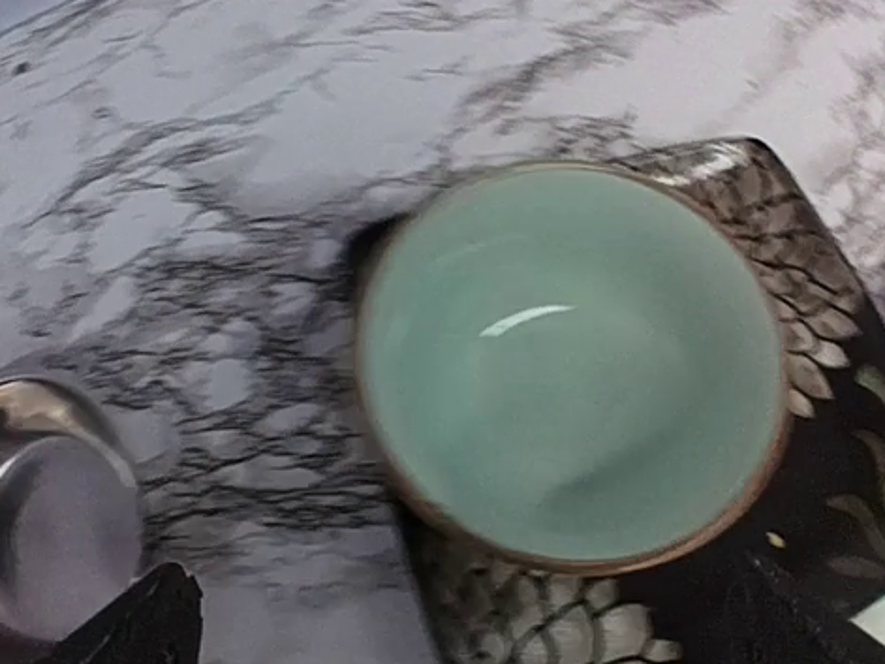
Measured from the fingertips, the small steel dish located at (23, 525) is 21.6 cm away.
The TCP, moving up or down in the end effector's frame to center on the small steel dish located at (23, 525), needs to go 9.2 cm down.
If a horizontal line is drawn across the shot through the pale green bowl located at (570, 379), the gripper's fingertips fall below it.
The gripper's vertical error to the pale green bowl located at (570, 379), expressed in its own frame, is 3.7 cm down.
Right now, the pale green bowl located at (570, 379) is 13.2 cm from the gripper tips.
